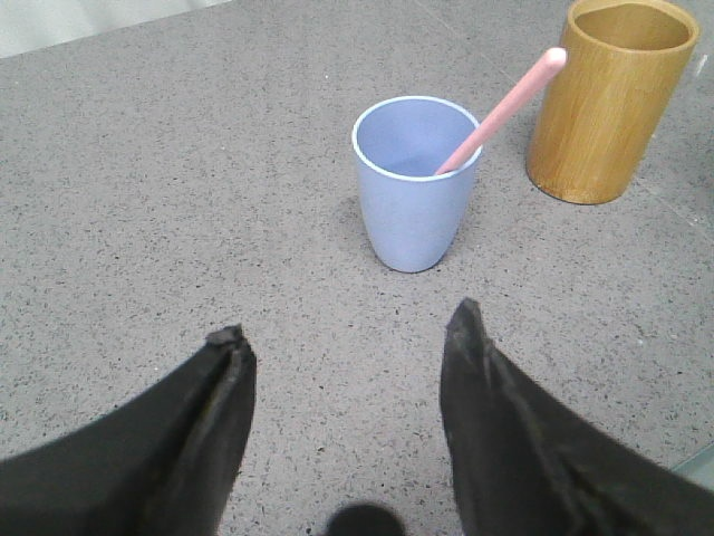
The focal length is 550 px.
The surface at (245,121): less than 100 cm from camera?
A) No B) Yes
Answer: B)
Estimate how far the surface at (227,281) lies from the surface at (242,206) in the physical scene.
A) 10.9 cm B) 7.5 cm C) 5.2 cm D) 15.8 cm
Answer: B)
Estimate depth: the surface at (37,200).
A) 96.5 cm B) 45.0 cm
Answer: B)
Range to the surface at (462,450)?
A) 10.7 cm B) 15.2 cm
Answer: A)
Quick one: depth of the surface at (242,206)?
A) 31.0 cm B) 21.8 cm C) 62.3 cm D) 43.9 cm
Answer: D)
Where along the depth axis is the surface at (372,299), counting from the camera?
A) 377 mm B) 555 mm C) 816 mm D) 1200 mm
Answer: A)
